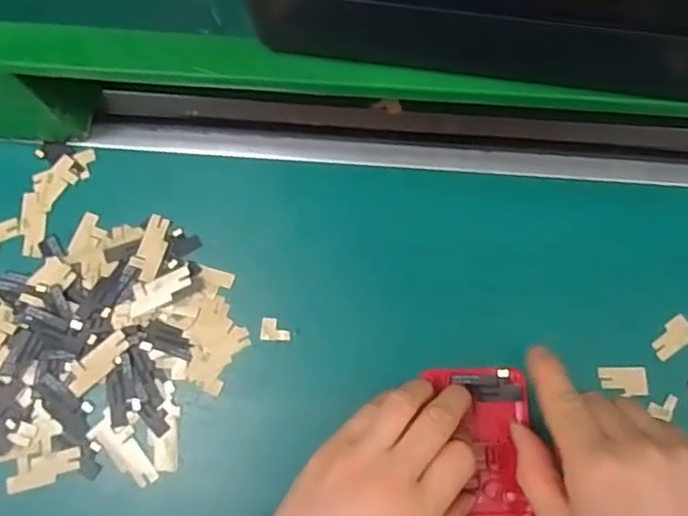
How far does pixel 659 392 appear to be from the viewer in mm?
355

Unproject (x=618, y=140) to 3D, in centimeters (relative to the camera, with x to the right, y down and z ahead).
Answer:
(18.6, -8.0, 40.3)

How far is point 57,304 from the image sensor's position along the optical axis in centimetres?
38.7

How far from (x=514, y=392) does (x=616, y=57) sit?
0.798 feet

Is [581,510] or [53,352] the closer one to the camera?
[581,510]

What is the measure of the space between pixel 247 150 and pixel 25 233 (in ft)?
0.465

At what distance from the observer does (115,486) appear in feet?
1.228

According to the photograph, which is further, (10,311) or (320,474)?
(10,311)

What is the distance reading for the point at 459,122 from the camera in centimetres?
40.3

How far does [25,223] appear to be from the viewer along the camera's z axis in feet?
1.323

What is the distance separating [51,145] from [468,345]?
31.4 centimetres

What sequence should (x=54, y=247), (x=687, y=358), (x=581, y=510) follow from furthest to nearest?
1. (x=54, y=247)
2. (x=687, y=358)
3. (x=581, y=510)

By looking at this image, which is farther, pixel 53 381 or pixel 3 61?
pixel 53 381

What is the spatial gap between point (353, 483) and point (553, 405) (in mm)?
102

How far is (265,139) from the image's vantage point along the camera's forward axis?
1.348 ft

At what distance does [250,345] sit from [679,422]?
0.822 feet

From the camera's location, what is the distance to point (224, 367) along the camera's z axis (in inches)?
14.89

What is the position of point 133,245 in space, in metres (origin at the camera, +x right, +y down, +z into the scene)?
(-0.126, -0.009, 0.397)

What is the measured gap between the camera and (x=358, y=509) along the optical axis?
302mm

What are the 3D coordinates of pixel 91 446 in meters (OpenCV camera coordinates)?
(-0.138, 0.103, 0.375)

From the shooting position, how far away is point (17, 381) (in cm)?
37.9

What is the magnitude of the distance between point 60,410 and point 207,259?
115 mm

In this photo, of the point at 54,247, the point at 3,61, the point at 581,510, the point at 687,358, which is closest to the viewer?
the point at 581,510
